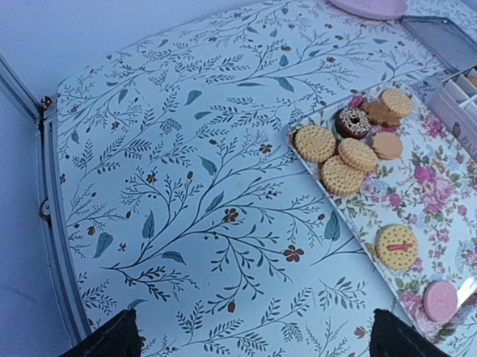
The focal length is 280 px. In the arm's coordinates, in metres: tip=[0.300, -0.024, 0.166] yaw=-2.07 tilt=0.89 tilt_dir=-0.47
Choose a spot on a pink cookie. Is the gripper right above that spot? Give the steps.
Pink cookie: at (440, 296)
Where the gripper would land: (260, 318)
Offset right in the image ≈ 0.188 m
Offset up in the image ≈ 0.004 m
Image right, in the arm's axes = (cos(yaw), sin(yaw)) = (cos(-2.07), sin(-2.07)) = (-0.479, -0.878)
Image up, in the arm's axes = (-sin(yaw), cos(yaw)) = (0.878, -0.479)
Move = offset right × image right + offset up × image up = 0.188 × (-0.479, -0.878) + 0.004 × (0.878, -0.479) = (-0.087, -0.167) m
Goal = tip + move = (0.300, -0.024) + (-0.087, -0.167) = (0.213, -0.191) m
Length of the move = √((-0.087)² + (-0.167)²) = 0.188 m
Lined up (within 0.02 m)? 0.188 ≥ 0.02, so no
